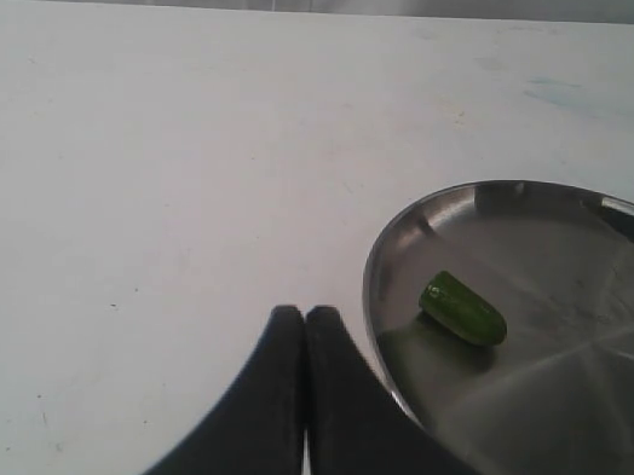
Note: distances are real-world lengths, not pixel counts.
* **distance the spot at (397, 457) to the spot at (162, 451):** 22cm
* **distance camera to the spot at (421, 202):** 40cm
* **nearer of the vegetable at (462, 308) and the spot at (162, 451):** the spot at (162, 451)
* **the spot at (238, 90) vs the spot at (29, 364) depth delta:** 25cm
* **distance from camera to the spot at (397, 457):** 7cm
* **the spot at (212, 335) depth:** 31cm
* **depth at the spot at (49, 279):** 33cm
